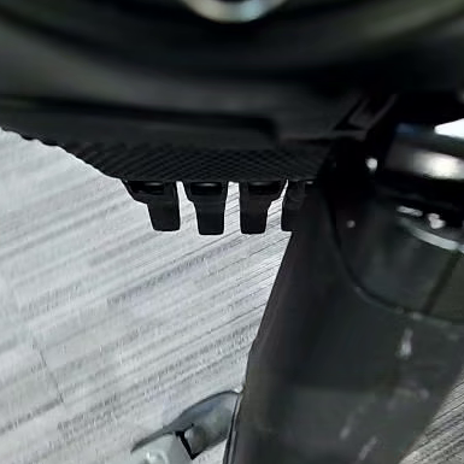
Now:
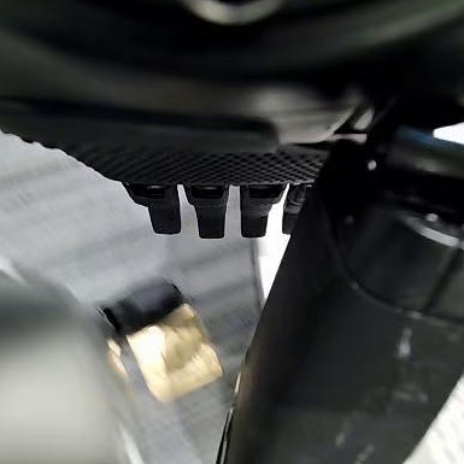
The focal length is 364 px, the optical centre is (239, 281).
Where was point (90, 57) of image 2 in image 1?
on the gripper
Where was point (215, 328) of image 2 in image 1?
hidden
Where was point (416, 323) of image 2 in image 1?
on the gripper
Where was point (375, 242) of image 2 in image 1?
on the gripper
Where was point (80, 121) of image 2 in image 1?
on the gripper
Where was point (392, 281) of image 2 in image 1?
on the gripper
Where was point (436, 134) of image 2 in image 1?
moved
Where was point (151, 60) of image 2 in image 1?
on the gripper
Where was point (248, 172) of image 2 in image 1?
on the gripper
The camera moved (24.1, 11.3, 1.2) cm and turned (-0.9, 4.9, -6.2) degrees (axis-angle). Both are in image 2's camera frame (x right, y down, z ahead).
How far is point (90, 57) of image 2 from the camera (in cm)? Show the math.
In image 1: it moves with the camera, so can't triangulate
Depth by eye ≈ 4.9 cm
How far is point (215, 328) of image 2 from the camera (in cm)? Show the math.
In image 1: hidden, so can't triangulate
Depth by eye ≈ 65.5 cm
